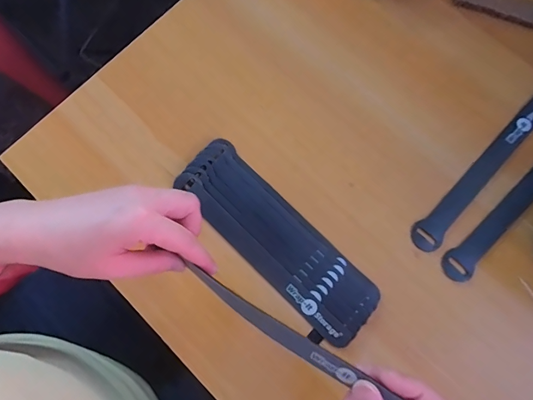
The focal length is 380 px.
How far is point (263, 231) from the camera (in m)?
0.333
